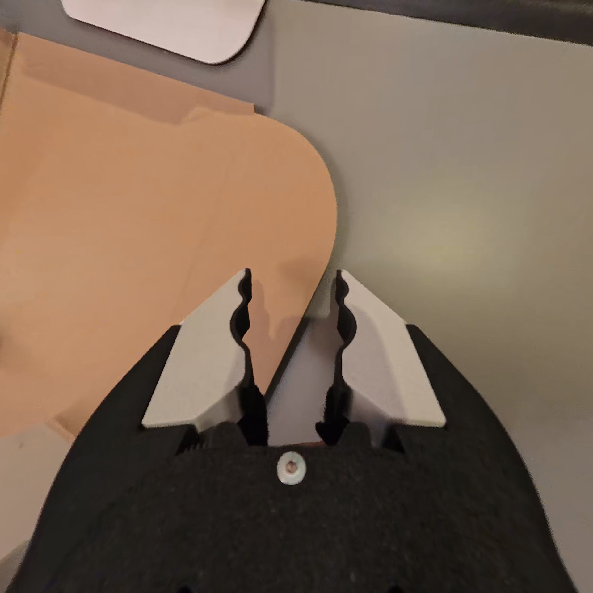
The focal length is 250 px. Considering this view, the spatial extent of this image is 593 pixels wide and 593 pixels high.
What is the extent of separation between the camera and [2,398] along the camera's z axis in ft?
0.910

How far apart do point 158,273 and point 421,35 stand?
24.7 cm

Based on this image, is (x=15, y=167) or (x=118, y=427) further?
(x=15, y=167)

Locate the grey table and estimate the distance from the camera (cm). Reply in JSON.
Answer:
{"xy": [449, 192], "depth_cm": 15.0}

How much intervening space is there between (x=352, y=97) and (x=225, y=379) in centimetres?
19.2

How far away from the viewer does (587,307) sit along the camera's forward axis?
131mm

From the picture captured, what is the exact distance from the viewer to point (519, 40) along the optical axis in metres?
0.139

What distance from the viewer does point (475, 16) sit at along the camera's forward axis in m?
0.145

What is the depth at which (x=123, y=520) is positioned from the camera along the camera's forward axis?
4.3 centimetres

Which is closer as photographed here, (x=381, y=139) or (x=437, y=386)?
(x=437, y=386)

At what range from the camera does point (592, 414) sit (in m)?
0.131

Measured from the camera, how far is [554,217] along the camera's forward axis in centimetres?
13.5

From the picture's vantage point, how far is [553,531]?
0.446 ft

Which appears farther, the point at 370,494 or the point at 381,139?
the point at 381,139

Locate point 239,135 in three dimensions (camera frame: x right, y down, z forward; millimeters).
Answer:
(-44, -123, 189)

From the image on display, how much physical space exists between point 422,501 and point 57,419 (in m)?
0.345

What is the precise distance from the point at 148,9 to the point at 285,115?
166 mm

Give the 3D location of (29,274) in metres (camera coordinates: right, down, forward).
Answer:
(-0.279, -0.023, 0.260)
